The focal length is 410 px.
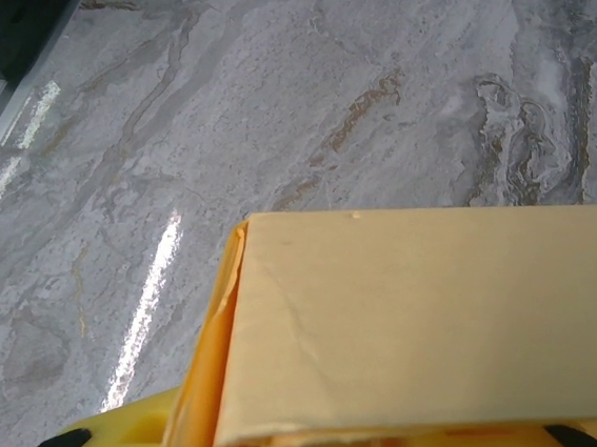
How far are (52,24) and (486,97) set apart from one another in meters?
0.283

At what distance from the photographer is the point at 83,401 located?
18.3 centimetres

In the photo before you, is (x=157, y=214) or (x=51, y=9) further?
(x=51, y=9)

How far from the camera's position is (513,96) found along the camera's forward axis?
0.241 m

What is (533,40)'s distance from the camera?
25.8cm

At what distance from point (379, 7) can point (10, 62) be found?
23.5cm

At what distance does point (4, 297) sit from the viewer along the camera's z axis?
203 mm

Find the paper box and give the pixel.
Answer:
(436, 310)

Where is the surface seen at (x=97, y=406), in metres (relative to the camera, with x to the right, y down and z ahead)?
(-0.089, 0.081, 0.182)

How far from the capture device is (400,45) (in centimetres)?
25.9

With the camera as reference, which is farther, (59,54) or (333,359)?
(59,54)

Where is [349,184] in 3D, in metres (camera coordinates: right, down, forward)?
(0.027, -0.021, 0.221)

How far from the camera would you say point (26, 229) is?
217 millimetres

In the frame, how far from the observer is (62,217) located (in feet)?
0.719

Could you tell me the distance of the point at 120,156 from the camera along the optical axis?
0.765 feet

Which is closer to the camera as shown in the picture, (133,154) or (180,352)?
(180,352)

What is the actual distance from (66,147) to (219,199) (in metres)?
0.096

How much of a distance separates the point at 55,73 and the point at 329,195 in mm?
190
